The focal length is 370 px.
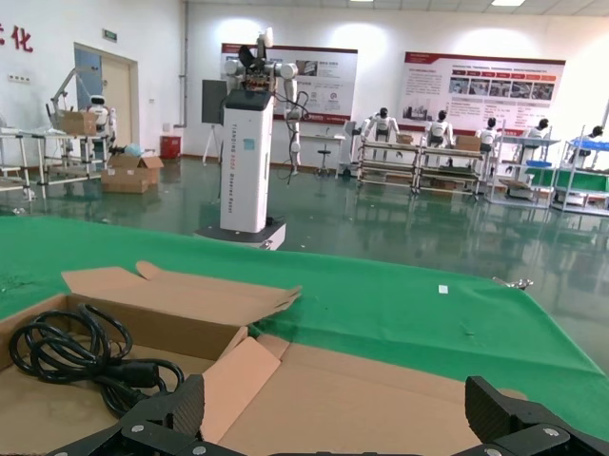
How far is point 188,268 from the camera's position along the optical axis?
0.73 meters

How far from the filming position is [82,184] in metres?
4.96

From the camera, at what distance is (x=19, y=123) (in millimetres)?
4697

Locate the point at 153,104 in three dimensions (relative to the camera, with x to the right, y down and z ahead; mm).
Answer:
(-2700, -2217, 6545)

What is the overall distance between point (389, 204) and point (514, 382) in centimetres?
472.8

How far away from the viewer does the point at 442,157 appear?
6.00 m

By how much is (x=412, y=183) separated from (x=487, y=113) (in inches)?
66.93

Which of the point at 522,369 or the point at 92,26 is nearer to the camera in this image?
the point at 522,369

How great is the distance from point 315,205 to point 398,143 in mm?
2243

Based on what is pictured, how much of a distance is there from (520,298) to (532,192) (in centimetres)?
585.2

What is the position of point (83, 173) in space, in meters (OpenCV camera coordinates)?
(-3.110, -0.794, 5.149)

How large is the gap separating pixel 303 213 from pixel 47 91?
388.2cm

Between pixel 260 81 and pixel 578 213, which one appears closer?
pixel 260 81

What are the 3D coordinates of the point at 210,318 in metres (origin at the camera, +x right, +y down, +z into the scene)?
(-0.117, 0.108, 0.454)

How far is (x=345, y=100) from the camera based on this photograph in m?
6.42

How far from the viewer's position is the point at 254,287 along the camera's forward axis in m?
0.66

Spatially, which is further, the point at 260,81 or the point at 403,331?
the point at 260,81

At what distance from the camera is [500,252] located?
347.5 cm

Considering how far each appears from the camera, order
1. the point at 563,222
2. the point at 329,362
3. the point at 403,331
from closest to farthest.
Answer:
the point at 329,362, the point at 403,331, the point at 563,222

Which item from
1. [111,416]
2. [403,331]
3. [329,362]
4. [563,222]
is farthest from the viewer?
[563,222]

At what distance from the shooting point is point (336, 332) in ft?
1.74

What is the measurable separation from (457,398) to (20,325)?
1.611 ft

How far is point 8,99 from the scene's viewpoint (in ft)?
14.86
